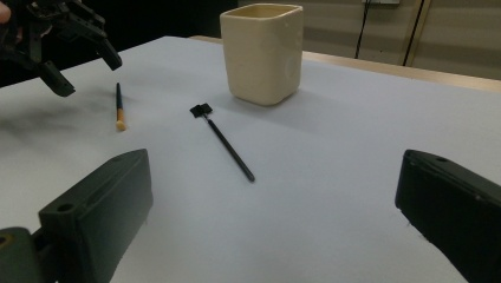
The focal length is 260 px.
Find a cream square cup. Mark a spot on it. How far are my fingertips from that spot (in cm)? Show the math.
Where the fingertips would meet: at (270, 155), depth ≈ 11.2 cm
Cream square cup: at (261, 26), depth ≈ 27.3 cm
Ahead = object depth - fingertip depth = 27.3 - 11.2 = 16.1 cm
Right of the fingertips ≈ 0.4 cm
Down from the fingertips ≈ -12.9 cm
Total distance = √(ahead² + right² + down²) = √(16.1² + 0.4² + (-12.9)²) = 20.6 cm
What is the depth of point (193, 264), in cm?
17.5
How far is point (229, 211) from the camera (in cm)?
20.8
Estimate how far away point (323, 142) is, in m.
0.271
